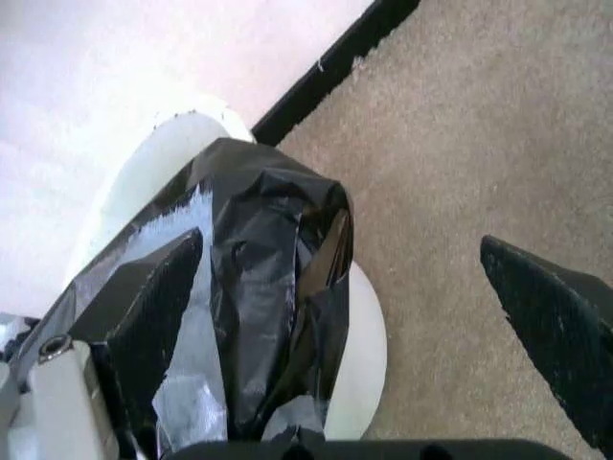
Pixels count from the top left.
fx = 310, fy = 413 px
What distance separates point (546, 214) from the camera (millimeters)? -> 317 mm
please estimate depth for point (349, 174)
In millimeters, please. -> 468 mm
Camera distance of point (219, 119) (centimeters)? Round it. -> 21 cm
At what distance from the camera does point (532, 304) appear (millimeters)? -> 90 mm
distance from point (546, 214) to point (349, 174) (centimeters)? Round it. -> 24 cm
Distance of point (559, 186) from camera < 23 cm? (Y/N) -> N
